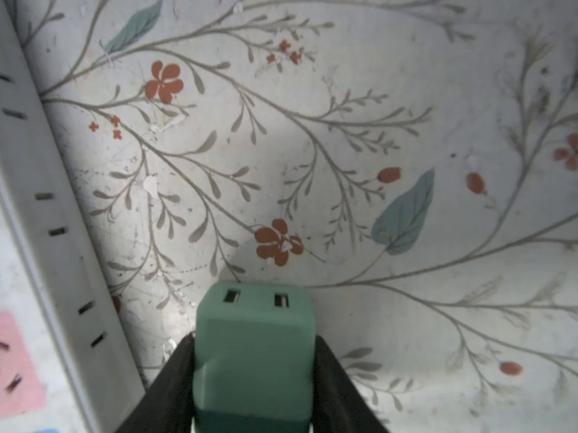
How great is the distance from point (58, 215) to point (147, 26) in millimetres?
77

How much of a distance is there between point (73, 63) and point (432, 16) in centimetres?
13.8

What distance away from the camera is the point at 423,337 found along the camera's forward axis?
109mm

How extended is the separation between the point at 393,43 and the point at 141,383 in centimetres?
16.9

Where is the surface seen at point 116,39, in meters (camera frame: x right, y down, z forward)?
(-0.069, -0.066, 0.086)

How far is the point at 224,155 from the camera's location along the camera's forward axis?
0.095 meters

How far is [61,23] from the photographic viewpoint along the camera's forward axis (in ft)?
0.274

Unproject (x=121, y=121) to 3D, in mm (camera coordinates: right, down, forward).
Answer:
(-69, -37, 90)

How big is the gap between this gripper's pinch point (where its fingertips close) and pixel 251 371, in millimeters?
17

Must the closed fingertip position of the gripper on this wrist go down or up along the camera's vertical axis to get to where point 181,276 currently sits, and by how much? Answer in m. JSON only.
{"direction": "up", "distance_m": 0.024}

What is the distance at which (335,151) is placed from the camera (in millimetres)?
97

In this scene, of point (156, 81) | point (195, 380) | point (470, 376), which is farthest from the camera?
point (470, 376)

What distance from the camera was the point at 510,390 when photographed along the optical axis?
11.3 centimetres

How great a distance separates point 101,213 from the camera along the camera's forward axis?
0.095 meters

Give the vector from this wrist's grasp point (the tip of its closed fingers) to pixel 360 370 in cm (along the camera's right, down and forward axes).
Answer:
(4.5, 1.3, 1.5)

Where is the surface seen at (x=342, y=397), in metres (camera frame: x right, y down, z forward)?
(0.014, 0.045, 0.069)

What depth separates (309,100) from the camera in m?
0.094

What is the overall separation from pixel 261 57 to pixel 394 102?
2.06 inches

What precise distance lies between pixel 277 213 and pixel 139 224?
5.9 centimetres

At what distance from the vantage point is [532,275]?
0.107m

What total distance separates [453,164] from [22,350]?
16.4 cm

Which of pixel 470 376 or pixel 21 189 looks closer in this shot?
pixel 21 189

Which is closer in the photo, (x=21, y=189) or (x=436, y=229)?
(x=21, y=189)

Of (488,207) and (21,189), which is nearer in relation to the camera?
(21,189)

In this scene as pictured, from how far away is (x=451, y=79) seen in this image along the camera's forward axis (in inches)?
3.79

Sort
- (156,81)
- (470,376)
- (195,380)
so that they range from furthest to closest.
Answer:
(470,376) → (156,81) → (195,380)

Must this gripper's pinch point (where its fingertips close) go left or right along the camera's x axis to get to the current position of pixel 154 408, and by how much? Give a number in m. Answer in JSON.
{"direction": "left", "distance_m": 0.018}
